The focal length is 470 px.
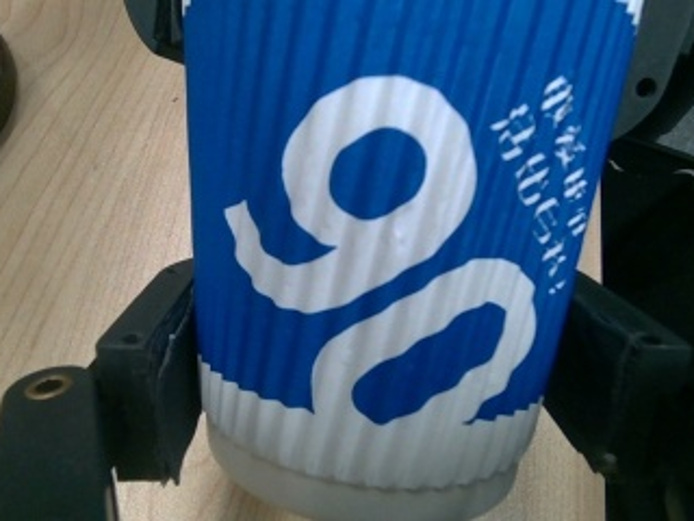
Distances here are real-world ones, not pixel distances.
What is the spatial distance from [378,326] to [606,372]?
38mm

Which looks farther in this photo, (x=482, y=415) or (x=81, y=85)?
(x=81, y=85)

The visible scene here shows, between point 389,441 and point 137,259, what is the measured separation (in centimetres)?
12.0

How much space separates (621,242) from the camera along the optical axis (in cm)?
29.8

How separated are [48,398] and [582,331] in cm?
7.9

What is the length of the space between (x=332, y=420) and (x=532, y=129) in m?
0.043

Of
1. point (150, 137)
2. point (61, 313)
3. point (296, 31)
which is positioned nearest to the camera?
point (296, 31)

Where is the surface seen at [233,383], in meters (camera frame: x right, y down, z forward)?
(-0.016, 0.017, 0.066)

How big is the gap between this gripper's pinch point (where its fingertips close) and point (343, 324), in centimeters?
5.6

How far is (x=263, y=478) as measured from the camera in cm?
6.8

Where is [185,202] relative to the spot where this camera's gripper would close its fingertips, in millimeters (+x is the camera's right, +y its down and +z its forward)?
(-59, -28, 49)

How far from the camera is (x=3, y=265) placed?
0.475ft

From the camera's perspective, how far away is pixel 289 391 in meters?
0.062

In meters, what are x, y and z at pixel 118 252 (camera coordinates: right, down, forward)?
(-0.077, -0.003, 0.153)

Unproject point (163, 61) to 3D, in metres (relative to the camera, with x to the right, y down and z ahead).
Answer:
(-0.074, -0.080, 0.184)

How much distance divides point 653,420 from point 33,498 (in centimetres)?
7.8

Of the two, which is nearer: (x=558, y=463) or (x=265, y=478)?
(x=265, y=478)

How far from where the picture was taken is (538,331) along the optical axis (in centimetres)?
6.5

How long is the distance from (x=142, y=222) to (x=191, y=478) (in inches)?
3.32

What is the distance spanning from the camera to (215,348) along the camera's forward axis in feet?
0.219

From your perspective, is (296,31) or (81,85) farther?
(81,85)

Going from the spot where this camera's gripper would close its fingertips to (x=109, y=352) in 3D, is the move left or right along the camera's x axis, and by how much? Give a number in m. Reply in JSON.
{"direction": "left", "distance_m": 0.034}

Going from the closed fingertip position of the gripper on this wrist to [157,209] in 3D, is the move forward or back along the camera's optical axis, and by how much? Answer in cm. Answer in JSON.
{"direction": "forward", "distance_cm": 4.7}

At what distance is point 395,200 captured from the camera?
53 mm

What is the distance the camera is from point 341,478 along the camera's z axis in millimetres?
64

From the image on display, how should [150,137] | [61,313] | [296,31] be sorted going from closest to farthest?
1. [296,31]
2. [61,313]
3. [150,137]

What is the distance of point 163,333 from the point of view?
6.9 cm
